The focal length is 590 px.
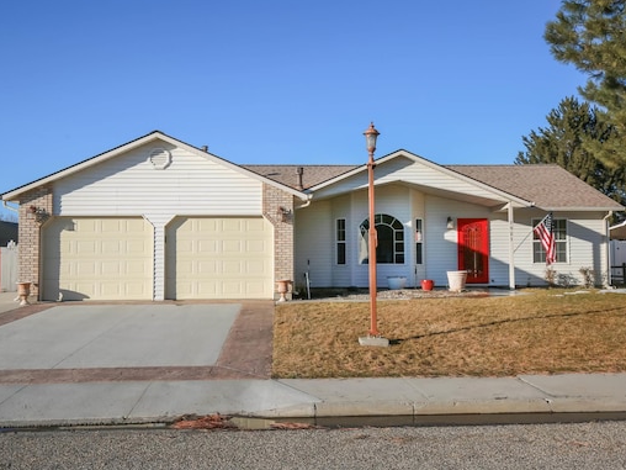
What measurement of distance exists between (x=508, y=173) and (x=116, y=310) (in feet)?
48.6

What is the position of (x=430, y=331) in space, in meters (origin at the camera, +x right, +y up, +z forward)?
(2.18, -1.78, 11.05)

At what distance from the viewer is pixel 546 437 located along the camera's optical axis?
5.89m

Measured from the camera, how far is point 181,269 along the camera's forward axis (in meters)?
15.9

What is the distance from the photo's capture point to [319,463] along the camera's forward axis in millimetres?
5139

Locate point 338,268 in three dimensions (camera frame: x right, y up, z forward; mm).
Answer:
(781, -1030, 18395)

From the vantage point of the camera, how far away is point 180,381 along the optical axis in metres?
8.33

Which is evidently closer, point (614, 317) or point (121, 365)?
point (121, 365)

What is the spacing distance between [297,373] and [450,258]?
36.9 ft

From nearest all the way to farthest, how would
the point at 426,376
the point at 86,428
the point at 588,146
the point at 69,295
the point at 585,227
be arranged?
the point at 86,428, the point at 426,376, the point at 588,146, the point at 69,295, the point at 585,227

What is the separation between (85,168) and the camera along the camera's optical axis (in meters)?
15.7

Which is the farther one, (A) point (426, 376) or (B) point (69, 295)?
(B) point (69, 295)

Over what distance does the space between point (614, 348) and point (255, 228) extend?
9228mm

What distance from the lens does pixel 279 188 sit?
51.8 ft

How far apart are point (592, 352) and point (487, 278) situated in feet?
30.7

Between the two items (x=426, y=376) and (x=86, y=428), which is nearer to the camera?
(x=86, y=428)

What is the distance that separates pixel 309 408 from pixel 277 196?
9392 millimetres

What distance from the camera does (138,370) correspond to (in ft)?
29.5

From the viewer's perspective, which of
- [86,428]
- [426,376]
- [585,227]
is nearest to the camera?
[86,428]

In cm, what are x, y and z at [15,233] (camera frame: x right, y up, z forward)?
(-1988, 8, 3947)

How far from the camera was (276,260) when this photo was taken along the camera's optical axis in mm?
15715

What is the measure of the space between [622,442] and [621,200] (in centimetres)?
3965

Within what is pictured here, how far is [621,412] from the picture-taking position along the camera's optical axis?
23.0 ft
